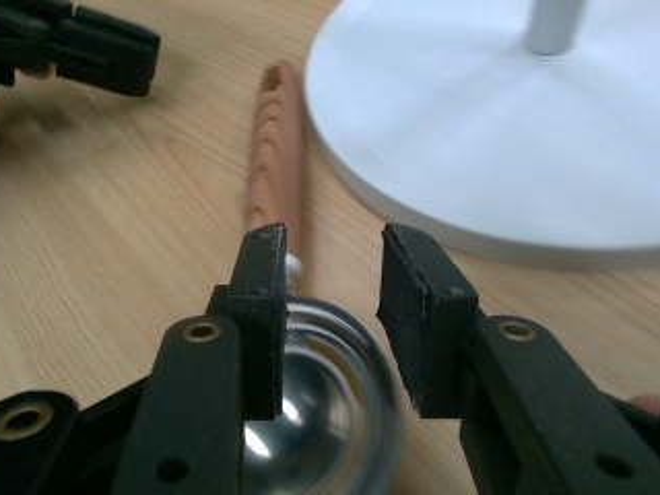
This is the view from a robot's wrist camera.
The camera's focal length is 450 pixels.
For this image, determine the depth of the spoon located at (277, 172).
Roughly 167 mm.
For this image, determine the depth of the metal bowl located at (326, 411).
Roughly 112 mm.
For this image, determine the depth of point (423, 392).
Roughly 79 mm.
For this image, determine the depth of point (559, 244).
Roughly 139 mm.
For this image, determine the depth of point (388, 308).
Roughly 93 mm.
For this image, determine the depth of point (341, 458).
Roughly 106 mm.
